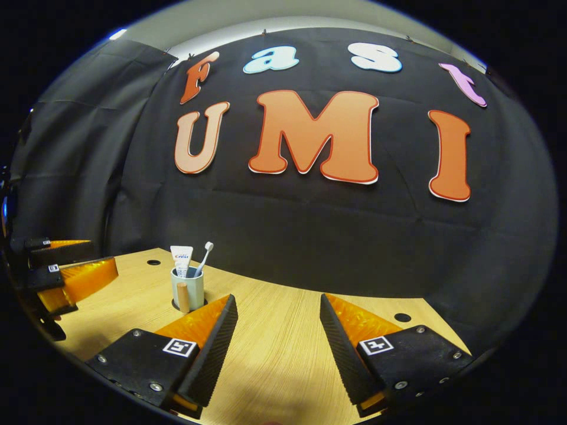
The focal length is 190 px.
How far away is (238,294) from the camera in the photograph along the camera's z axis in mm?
520

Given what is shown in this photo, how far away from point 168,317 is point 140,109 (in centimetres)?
116.7

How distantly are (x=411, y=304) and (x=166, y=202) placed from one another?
104.0 cm

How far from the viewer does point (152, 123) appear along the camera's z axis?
691mm

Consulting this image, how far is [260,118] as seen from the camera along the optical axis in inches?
20.87

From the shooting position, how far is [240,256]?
0.62 meters

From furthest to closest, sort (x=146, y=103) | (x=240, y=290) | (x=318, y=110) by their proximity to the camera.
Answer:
(x=146, y=103), (x=240, y=290), (x=318, y=110)

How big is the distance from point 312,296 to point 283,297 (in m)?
0.10

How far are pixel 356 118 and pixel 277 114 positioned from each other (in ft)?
0.76

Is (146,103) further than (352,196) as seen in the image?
Yes

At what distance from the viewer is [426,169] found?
1.297 ft

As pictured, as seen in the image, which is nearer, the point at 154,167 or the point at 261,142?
the point at 261,142

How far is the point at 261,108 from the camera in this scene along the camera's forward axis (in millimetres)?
522

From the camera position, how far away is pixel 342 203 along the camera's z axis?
491 mm

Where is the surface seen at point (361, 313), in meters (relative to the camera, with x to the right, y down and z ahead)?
(0.053, 0.076, 0.102)

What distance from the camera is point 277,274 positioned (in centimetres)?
59.5

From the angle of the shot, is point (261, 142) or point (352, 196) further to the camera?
point (261, 142)

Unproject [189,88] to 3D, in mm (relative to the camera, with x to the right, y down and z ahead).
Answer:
(-422, -659, 607)

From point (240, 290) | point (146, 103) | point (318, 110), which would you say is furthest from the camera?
point (146, 103)

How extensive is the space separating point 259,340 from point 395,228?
0.46 m

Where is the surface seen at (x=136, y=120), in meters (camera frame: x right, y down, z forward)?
(-0.815, -0.607, 0.695)

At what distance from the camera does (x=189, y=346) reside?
0.06 m

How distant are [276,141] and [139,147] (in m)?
0.75
